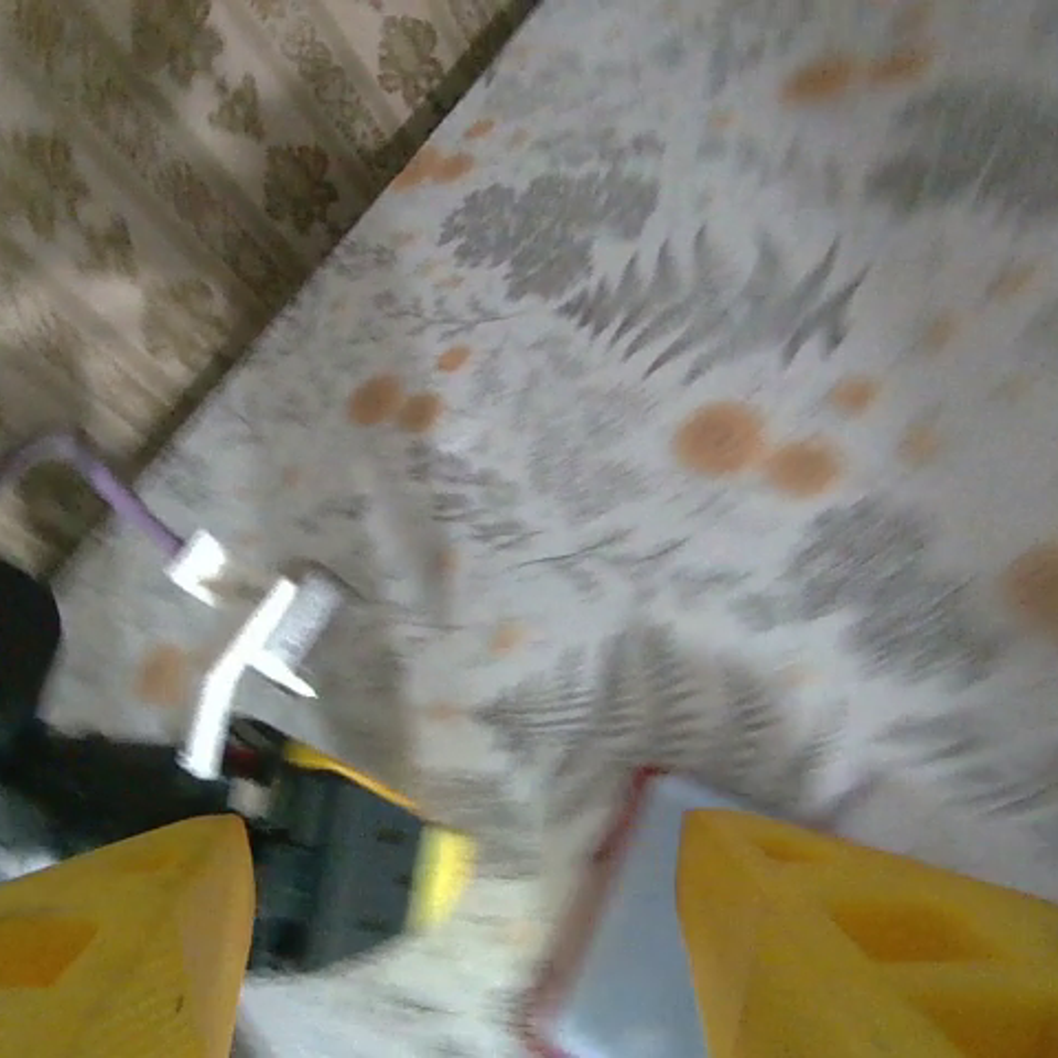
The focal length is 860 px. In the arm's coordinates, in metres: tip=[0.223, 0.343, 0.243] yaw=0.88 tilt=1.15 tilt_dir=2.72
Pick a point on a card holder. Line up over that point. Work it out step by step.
Card holder: pixel (657, 937)
Going straight down, the gripper lands at: (864, 1035)
Offset right in the picture ≈ -0.055 m
Offset up in the picture ≈ 0.031 m
Picture right, in the arm's axes = (cos(yaw), sin(yaw)) = (cos(0.88), sin(0.88)) = (0.637, 0.771)
Picture up, in the arm's axes = (-sin(yaw), cos(yaw)) = (-0.771, 0.637)
Move = offset right × picture right + offset up × picture up = -0.055 × (0.637, 0.771) + 0.031 × (-0.771, 0.637) = (-0.059, -0.023) m
New position = tip + move = (0.223, 0.343) + (-0.059, -0.023) = (0.164, 0.320) m
Distance to move = √((-0.059)² + (-0.023)²) = 0.063 m
Lined up before moving (within 0.02 m)? 0.063 ≥ 0.02, so no
